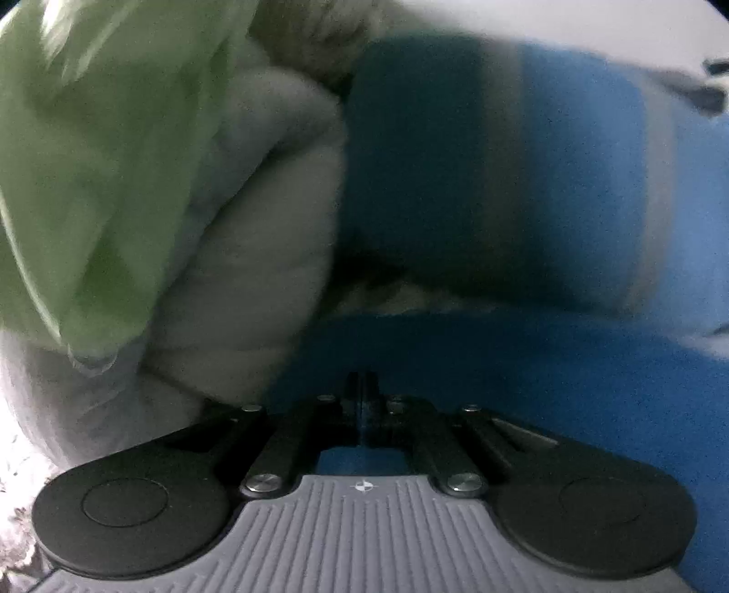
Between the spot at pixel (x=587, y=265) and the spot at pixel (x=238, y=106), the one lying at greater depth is the spot at pixel (x=587, y=265).
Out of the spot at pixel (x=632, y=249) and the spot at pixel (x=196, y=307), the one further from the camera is the spot at pixel (x=632, y=249).
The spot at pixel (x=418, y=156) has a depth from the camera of 13.3 in.
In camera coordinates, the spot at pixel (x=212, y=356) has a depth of 9.8 in.
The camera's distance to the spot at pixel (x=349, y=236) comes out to 15.3 in.
